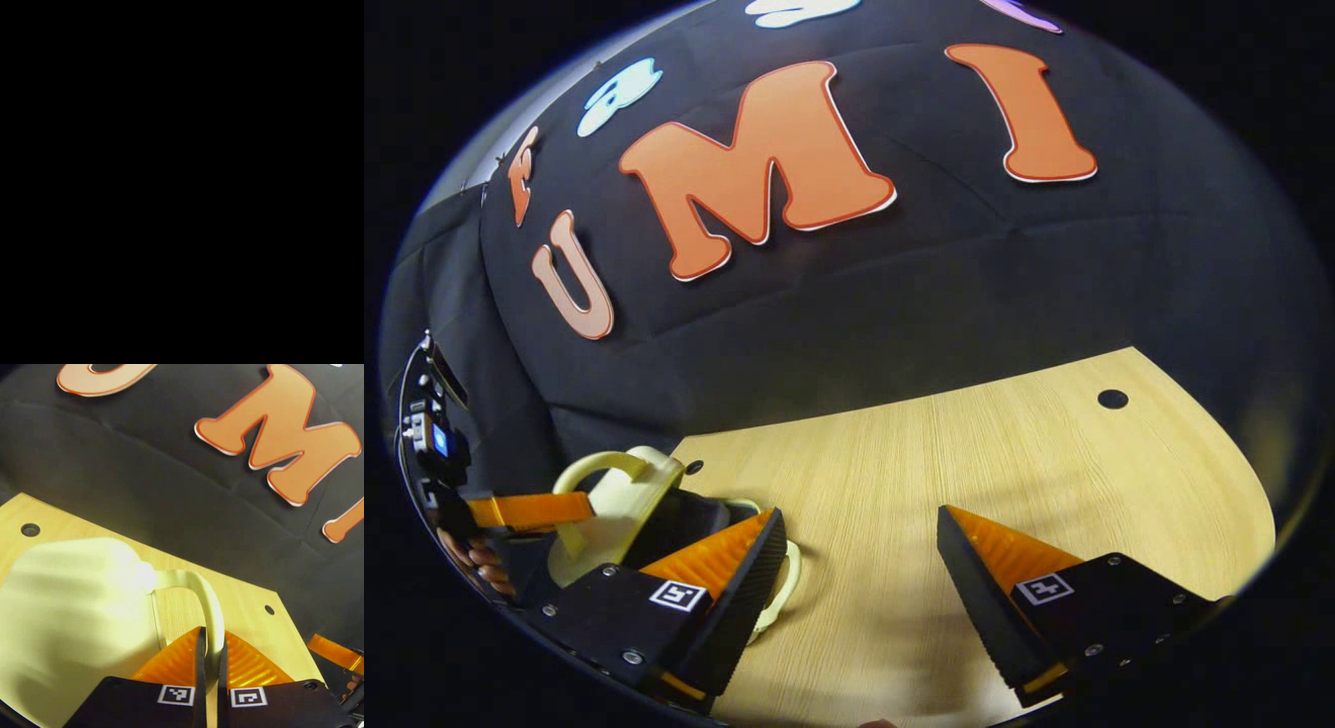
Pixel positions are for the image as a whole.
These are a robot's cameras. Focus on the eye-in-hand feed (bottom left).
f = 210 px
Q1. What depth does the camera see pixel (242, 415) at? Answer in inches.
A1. Approx. 12.8 in.

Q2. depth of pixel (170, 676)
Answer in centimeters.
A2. Approx. 8.3 cm.

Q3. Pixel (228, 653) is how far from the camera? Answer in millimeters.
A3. Approx. 105 mm.

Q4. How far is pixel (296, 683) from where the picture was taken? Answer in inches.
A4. Approx. 2.3 in.

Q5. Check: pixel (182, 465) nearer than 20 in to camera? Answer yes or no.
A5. Yes.

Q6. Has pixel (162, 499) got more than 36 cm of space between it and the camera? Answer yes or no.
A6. Yes.

